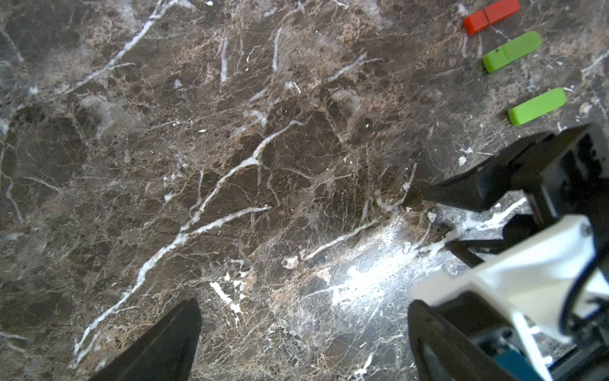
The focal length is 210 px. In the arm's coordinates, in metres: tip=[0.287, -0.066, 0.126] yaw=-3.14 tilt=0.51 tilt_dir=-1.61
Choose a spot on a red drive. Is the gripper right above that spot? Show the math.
Red drive: at (491, 16)
Where the gripper would land: (299, 250)
Gap right in the picture ≈ 0.196 m
Gap up in the picture ≈ 0.223 m
Picture right, in the arm's axes = (cos(yaw), sin(yaw)) = (cos(-3.14), sin(-3.14)) = (-1.000, -0.002)
Picture up, in the arm's axes = (-sin(yaw), cos(yaw)) = (0.002, -1.000)
Move = gap right × picture right + gap up × picture up = 0.196 × (-1.000, -0.002) + 0.223 × (0.002, -1.000) = (-0.196, -0.223) m
Goal = tip + move = (0.287, -0.066) + (-0.196, -0.223) = (0.091, -0.289) m
Length of the move = √((-0.196)² + (-0.223)²) = 0.297 m
Lined up (within 0.02 m)? 0.297 ≥ 0.02, so no
